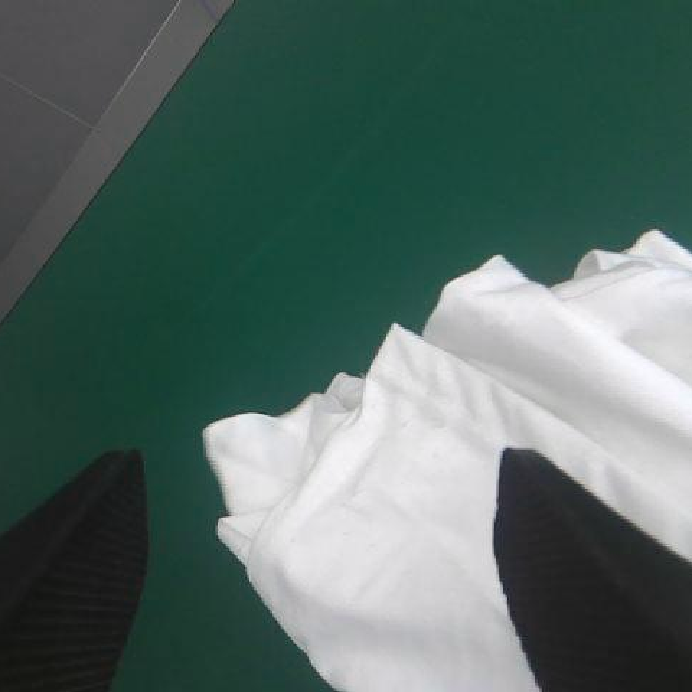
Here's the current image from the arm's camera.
How far does the white fabric at 358,525 sit to either side of the jaws? Use a full sentence.

The lateral move that lines the hand up with the white fabric at 358,525 is 0.6in to the right.

From the wrist camera's point of view, how high or low is the white fabric at 358,525 relative to the gripper's aim? Use a full sentence.

Aligning the fingers with the white fabric at 358,525, as seen in the wrist camera, takes a vertical move of 2.9in down.

Report the distance the white fabric at 358,525 lies ahead of the fingertips along the gripper's heading. Use a full sentence.

Along the tool axis, the white fabric at 358,525 sits beyond the tool tip by 3.6in.

